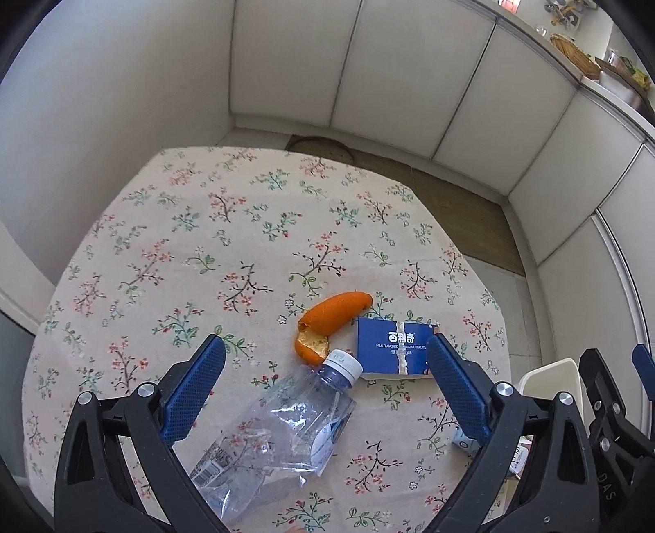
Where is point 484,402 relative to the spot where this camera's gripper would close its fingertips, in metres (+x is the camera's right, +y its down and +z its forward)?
(0.050, 0.008, -0.070)

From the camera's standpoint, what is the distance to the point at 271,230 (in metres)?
0.283

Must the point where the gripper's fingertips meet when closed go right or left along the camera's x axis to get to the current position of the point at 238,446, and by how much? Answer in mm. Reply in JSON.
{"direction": "left", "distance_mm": 63}

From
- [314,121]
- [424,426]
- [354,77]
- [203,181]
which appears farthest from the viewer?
[314,121]

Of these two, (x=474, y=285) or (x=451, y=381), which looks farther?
(x=474, y=285)

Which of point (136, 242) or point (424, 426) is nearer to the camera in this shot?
point (424, 426)

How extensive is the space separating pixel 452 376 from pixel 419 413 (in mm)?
167

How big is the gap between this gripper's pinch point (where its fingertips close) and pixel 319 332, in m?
0.099

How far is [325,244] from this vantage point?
0.288m

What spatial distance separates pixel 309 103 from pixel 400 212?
2.150 ft

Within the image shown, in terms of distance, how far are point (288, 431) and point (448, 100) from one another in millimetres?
928

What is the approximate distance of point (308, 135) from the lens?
0.877 m

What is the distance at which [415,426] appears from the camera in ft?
0.657

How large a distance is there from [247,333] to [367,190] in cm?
25.8

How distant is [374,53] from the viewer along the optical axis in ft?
1.816

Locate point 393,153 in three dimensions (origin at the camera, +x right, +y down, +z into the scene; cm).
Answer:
(25.4, -44.0, 88.0)

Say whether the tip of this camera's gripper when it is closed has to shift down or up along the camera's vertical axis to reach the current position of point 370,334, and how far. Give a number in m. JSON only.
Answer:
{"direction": "down", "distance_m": 0.027}

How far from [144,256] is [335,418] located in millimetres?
261

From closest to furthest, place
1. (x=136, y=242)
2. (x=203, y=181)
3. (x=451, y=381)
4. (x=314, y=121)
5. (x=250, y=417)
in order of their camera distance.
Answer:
(x=451, y=381)
(x=250, y=417)
(x=136, y=242)
(x=203, y=181)
(x=314, y=121)

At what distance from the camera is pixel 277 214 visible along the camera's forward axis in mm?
295

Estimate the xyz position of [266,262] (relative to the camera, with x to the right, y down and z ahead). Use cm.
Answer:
(-6.5, -0.6, 26.2)

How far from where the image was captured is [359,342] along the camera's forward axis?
0.723 ft

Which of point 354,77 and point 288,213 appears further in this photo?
point 354,77

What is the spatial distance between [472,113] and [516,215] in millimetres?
448

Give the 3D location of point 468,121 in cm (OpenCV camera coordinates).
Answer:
(49.1, -51.0, 66.8)

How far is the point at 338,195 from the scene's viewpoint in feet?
1.094

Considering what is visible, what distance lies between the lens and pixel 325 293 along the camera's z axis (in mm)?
262
